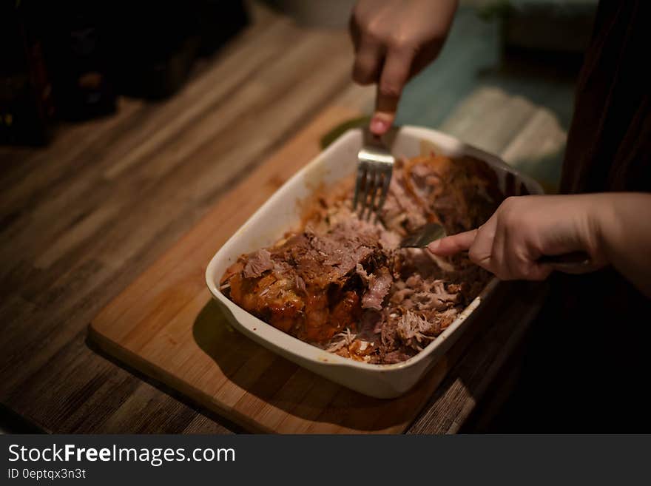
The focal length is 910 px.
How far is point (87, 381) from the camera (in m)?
0.814
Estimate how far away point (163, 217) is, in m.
0.964
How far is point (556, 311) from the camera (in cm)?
90.3
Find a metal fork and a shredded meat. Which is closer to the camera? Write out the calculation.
Metal fork: pixel (373, 175), depth ≈ 89.2 cm
Shredded meat: pixel (371, 265), depth ≈ 79.6 cm
Compare the depths: 79.6 < 89.2
Closer: shredded meat
